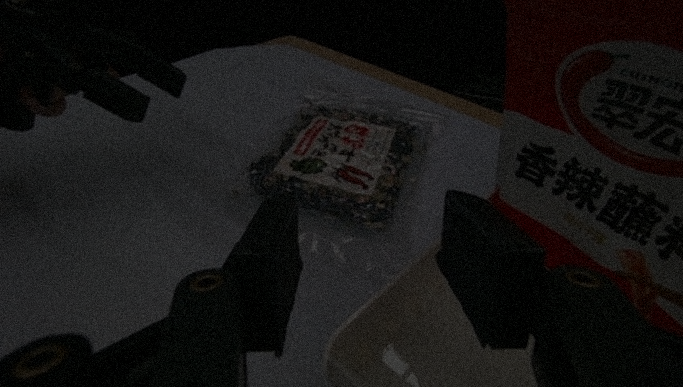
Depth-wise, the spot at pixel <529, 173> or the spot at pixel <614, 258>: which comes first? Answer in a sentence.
Out of the spot at pixel <529, 173> and the spot at pixel <614, 258>, closest to the camera is the spot at pixel <614, 258>.
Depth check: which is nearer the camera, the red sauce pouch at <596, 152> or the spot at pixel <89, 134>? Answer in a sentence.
Between the red sauce pouch at <596, 152> and the spot at pixel <89, 134>, the one that comes first in depth is the red sauce pouch at <596, 152>.
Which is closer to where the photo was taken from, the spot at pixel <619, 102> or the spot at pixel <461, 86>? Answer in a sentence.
Between the spot at pixel <619, 102> and the spot at pixel <461, 86>, the one more in the foreground is the spot at pixel <619, 102>.
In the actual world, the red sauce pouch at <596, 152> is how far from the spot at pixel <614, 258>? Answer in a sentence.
The spot at pixel <614, 258> lies at a distance from the red sauce pouch at <596, 152> of about 5.9cm.
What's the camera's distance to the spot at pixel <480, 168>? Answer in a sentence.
The z-distance from the camera to the spot at pixel <480, 168> is 37.8cm.
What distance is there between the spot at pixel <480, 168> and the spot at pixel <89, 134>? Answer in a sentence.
From the spot at pixel <480, 168> to the spot at pixel <89, 134> it is 45.5cm.
